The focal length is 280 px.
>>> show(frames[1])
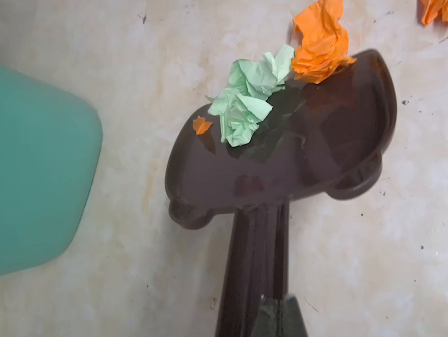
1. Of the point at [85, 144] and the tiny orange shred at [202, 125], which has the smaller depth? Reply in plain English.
I'd say the tiny orange shred at [202, 125].
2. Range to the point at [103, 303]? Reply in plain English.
Looks like 13 inches.
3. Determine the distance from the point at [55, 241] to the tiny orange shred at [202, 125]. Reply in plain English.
Just about 8 inches.
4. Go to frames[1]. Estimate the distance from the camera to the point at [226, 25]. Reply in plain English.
11 inches, roughly.
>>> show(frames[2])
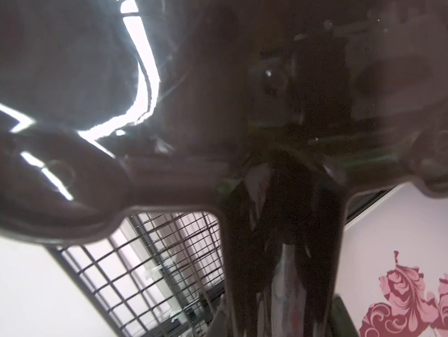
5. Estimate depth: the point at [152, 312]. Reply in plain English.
14 inches from the camera.
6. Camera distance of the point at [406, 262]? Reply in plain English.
That's 14 inches.
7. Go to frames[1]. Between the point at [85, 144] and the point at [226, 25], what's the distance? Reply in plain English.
Roughly 8 inches.
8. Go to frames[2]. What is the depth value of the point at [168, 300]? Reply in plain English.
The depth is 14 inches.
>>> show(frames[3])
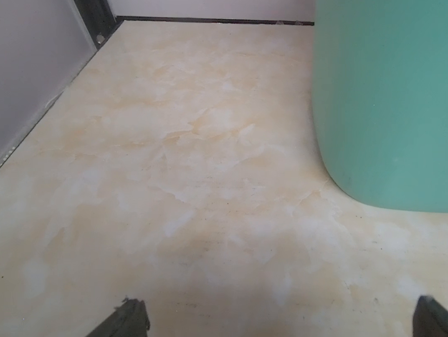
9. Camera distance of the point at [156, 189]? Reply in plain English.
Looks like 9 inches.
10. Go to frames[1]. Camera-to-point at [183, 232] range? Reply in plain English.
Close to 11 inches.
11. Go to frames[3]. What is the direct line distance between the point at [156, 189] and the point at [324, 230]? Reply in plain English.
Looks like 5 inches.
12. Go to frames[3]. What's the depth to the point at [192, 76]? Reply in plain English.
It's about 12 inches away.
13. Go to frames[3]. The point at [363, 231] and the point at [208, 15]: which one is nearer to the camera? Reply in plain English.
The closer one is the point at [363, 231].
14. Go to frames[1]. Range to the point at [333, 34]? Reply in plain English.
That's 9 inches.
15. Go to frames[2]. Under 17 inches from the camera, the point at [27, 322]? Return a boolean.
true
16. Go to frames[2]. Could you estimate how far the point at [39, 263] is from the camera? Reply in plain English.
About 12 inches.
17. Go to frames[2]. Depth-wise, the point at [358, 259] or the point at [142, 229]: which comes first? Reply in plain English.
The point at [142, 229] is closer to the camera.
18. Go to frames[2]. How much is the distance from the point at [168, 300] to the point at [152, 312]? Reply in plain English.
I get 1 inch.
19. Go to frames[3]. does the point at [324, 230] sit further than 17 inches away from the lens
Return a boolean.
false
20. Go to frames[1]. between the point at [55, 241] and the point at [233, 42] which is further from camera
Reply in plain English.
Looks like the point at [55, 241].
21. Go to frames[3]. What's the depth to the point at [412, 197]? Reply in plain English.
About 7 inches.
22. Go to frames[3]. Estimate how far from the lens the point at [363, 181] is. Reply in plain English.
Somewhere near 7 inches.
